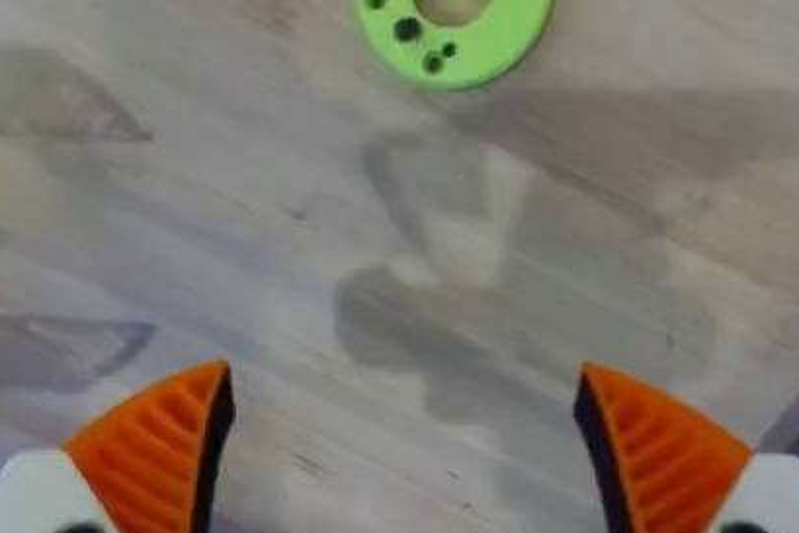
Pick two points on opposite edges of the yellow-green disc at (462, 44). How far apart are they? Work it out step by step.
True size: about 7.3 cm
Edges: (370, 44), (532, 44)
Apparent size = 532 - 370 = 162 px
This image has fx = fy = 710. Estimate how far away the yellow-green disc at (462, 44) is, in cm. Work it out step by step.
Distance = focal length * true size / apparent size = 710 * 7.3 / 162 = 32.0 cm
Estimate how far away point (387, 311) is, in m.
0.379
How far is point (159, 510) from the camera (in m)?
0.127
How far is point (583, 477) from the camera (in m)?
0.396
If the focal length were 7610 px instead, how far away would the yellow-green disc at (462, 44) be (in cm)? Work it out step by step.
Distance = focal length * true size / apparent size = 7610 * 7.3 / 162 = 342.9 cm
